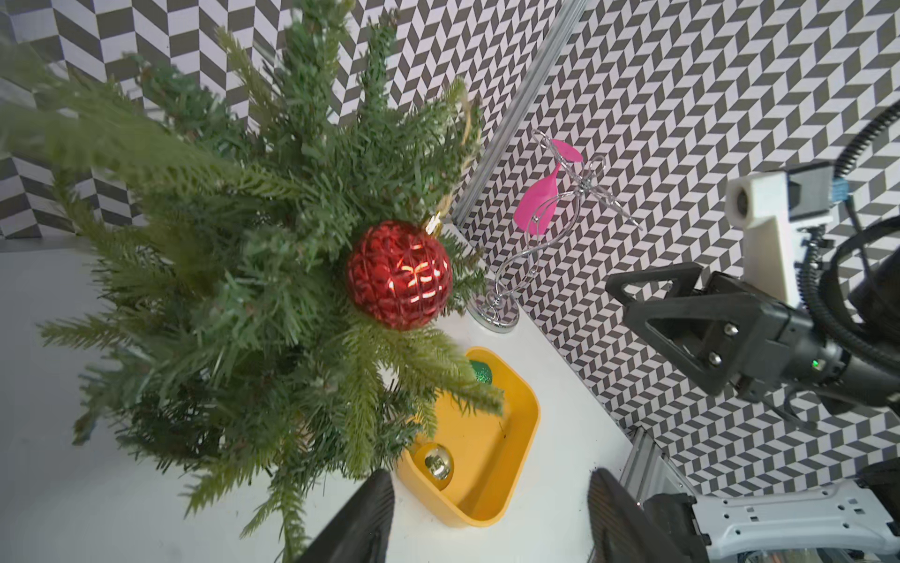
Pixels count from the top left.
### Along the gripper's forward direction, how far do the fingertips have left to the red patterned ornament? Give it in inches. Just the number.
3.0

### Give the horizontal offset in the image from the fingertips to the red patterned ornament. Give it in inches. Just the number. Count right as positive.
-1.4

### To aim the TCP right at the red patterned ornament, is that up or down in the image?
up

